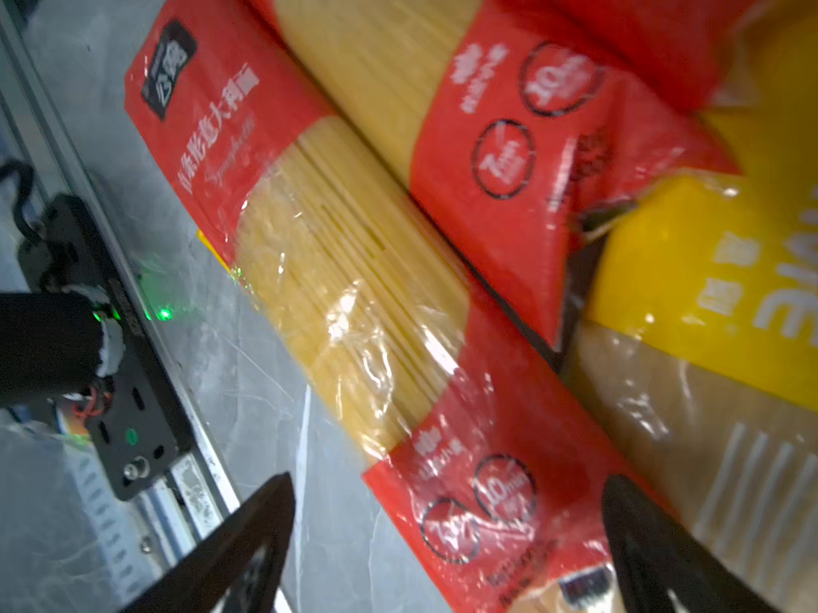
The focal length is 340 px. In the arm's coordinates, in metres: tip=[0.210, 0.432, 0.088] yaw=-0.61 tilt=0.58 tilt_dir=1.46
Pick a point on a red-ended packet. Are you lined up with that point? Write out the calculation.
Red-ended packet: at (485, 479)
Going straight down, the gripper lands at: (459, 459)
Gap right in the picture ~ 0.009 m
Gap up in the picture ~ -0.005 m
Picture right, in the arm's axes = (cos(yaw), sin(yaw)) = (cos(-0.61), sin(-0.61)) = (0.820, -0.573)
Picture up, in the arm's axes = (-sin(yaw), cos(yaw)) = (0.573, 0.820)
Move = gap right * picture right + gap up * picture up = 0.009 * (0.820, -0.573) + (-0.005) * (0.573, 0.820) = (0.005, -0.009) m
Goal = tip + move = (0.210, 0.432) + (0.005, -0.009) = (0.215, 0.423) m
Distance to move = sqrt(0.005**2 + (-0.009)**2) = 0.010 m
Lined up (within 0.02 m)? 0.010 < 0.02, so yes
